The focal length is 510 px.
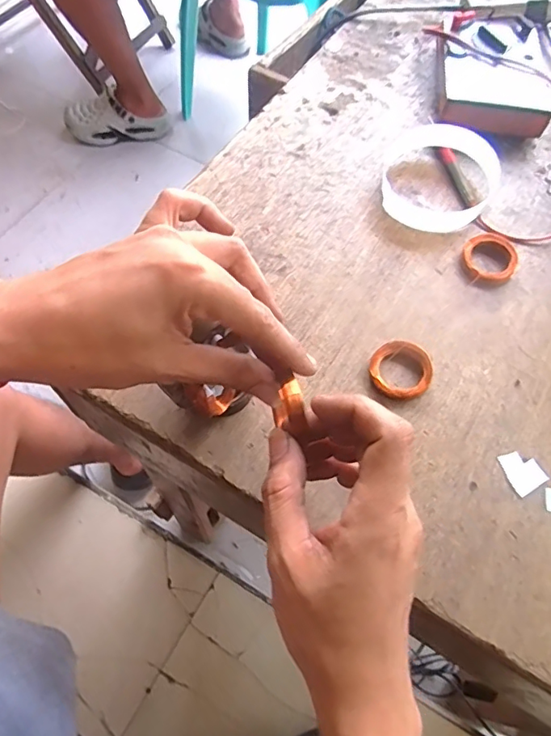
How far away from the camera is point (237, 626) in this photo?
736 millimetres

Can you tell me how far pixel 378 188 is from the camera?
18.08 inches

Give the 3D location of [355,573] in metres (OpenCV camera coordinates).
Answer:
(0.035, 0.088, 0.219)

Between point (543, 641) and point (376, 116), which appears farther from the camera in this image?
point (376, 116)

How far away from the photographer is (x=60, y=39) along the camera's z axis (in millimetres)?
1458

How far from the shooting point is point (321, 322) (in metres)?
0.393

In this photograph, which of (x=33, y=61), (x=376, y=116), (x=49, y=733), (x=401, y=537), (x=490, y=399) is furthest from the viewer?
(x=33, y=61)

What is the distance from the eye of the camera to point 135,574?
762mm

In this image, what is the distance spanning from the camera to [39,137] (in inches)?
56.56

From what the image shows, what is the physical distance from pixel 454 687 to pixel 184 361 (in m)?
0.834

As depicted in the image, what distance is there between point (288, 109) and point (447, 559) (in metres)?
0.432

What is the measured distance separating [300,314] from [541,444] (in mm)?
196

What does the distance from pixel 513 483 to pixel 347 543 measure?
17.2 centimetres

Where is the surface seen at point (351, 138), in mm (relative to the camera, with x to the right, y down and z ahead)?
(74, -222, 490)

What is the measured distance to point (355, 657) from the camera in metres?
0.220

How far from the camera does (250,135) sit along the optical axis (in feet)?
1.594

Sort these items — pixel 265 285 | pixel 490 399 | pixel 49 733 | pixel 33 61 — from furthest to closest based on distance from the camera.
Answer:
pixel 33 61 > pixel 49 733 > pixel 490 399 > pixel 265 285

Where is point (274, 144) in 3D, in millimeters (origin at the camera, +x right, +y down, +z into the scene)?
(-1, -213, 483)

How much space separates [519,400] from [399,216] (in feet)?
0.614

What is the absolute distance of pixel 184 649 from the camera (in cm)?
71.8

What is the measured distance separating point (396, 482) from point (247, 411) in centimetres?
15.3

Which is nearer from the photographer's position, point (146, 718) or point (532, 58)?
point (532, 58)

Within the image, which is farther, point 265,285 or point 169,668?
point 169,668
